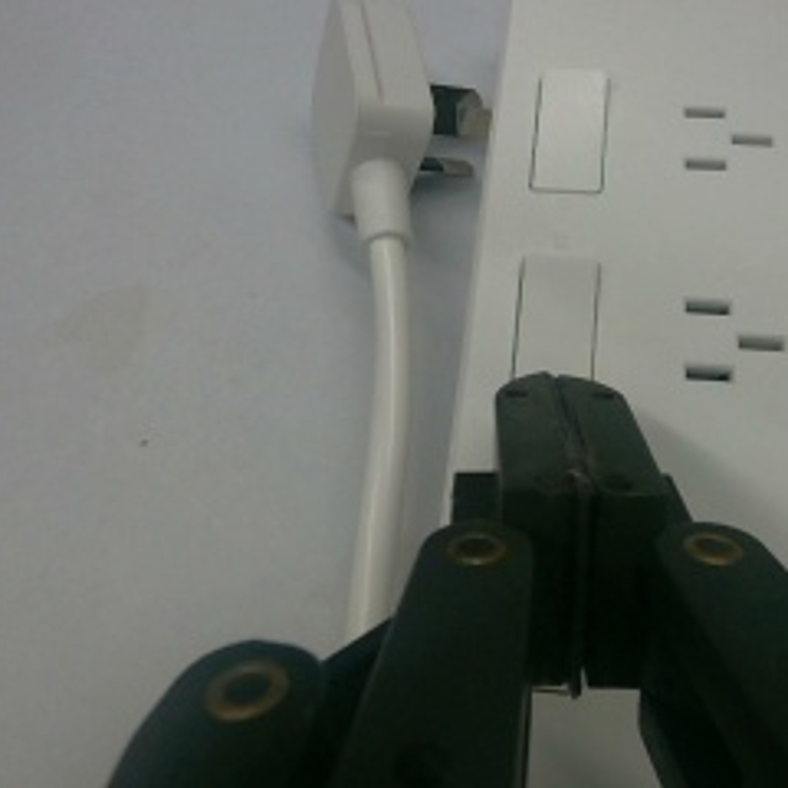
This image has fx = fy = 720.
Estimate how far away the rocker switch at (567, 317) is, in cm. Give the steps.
Actual size: about 1.3 cm
Edge pixels: (518, 316), (594, 319)
Apparent size = sqrt((594 - 518)^2 + (319 - 316)^2) = 76 px
Distance = focal length * actual size / apparent size = 720 * 1.3 / 76 = 12.3 cm
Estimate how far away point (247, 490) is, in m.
0.14
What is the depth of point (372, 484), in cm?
12.2
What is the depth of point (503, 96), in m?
0.15
